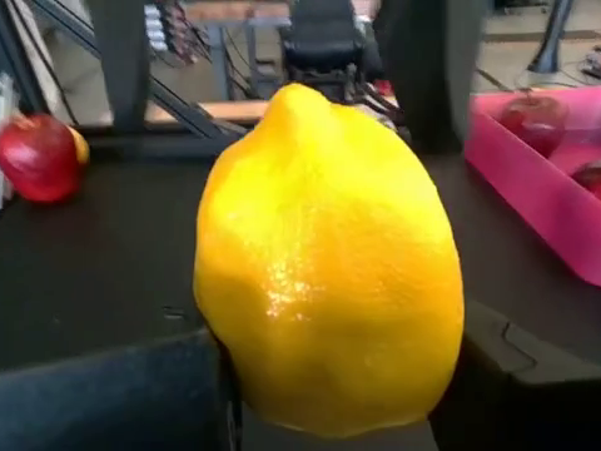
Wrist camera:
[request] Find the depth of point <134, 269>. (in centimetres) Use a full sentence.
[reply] The estimated depth of point <134, 269> from the camera is 34.3 cm.
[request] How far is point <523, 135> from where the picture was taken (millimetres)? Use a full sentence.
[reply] Point <523, 135> is at a depth of 433 mm.
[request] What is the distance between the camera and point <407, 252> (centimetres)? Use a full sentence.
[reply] Point <407, 252> is at a depth of 6.5 cm.
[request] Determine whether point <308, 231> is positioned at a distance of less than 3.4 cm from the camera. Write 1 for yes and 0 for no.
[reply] 0
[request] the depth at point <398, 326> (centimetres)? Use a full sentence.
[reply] From where the picture was taken, point <398, 326> is about 6.5 cm away.
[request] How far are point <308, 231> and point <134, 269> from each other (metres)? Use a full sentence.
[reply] The vector from point <308, 231> to point <134, 269> has a length of 0.314 m.
